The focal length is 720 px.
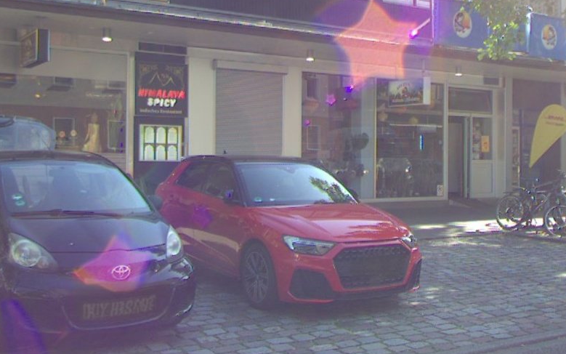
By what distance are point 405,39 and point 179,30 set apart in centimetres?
684

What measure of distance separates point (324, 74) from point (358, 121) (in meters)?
1.58

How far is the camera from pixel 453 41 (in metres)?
15.9

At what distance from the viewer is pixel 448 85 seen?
19.7 metres

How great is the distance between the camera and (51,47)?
13.2 meters

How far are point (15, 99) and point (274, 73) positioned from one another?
8.06 metres

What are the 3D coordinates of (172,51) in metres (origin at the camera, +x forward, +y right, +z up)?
(14.51, -2.26, 2.46)

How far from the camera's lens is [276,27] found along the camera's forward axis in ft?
44.1

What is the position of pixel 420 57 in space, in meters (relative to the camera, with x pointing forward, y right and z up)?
(16.40, 3.16, 2.66)

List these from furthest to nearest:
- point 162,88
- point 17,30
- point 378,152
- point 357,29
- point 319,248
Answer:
point 378,152, point 357,29, point 162,88, point 17,30, point 319,248

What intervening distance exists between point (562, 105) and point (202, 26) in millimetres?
12995

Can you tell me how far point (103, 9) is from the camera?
11664 millimetres

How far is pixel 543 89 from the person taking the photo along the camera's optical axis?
71.2 feet

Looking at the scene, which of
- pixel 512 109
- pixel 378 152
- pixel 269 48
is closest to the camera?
pixel 269 48

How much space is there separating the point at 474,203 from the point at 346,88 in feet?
13.5

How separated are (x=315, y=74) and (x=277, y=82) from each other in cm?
299

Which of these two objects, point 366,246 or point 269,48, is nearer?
point 366,246

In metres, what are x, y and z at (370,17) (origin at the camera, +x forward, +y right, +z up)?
(17.34, 2.15, 3.74)

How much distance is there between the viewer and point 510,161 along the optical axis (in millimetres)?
22834

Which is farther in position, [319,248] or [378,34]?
[378,34]

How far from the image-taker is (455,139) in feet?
69.6

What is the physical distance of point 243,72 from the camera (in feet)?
50.7

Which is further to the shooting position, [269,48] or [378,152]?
[378,152]
